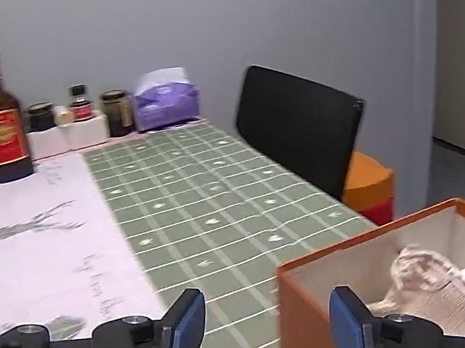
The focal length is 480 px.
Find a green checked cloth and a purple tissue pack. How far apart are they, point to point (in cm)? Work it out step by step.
Green checked cloth: at (204, 193), depth ≈ 76.3 cm
Purple tissue pack: at (165, 100), depth ≈ 107.5 cm
Gap across the image ≈ 24.7 cm
Depth gap = 107.5 - 76.3 = 31.2 cm
Distance = √(gap across the image² + depth gap²) = √(24.7² + 31.2²) = 39.8 cm
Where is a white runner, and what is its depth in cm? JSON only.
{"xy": [24, 244], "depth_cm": 63.5}
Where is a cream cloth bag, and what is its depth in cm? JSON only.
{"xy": [423, 276], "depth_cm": 38.0}
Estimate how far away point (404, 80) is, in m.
1.55
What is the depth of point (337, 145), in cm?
78.0
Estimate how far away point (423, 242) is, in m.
0.46
